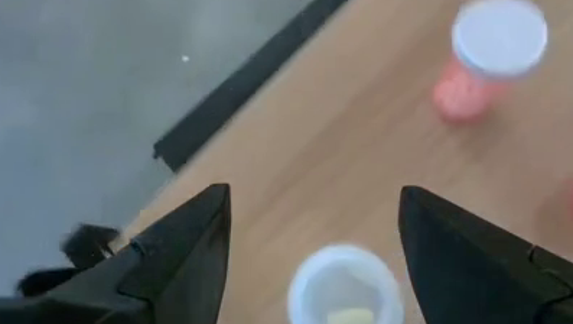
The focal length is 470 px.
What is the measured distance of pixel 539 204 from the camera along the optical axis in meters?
0.180

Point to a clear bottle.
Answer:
[347,303]

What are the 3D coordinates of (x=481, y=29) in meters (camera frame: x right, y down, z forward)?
(0.058, -0.039, 0.137)

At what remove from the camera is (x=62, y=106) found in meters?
1.325

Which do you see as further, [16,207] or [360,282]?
[16,207]

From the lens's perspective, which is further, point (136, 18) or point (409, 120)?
point (136, 18)

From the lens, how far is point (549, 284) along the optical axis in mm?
65

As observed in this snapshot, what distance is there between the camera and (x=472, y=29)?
13.7cm

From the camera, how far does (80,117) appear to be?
1.310m

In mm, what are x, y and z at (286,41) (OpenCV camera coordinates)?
(0, -332, 1264)

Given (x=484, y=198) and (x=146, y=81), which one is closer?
(x=484, y=198)

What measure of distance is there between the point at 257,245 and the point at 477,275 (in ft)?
0.412

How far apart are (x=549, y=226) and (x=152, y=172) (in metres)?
1.166

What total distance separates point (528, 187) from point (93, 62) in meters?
1.364

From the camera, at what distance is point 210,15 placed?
1315 millimetres

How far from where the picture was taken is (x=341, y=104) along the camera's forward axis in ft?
0.653

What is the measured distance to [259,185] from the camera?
0.646ft

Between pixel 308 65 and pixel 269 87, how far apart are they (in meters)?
0.020
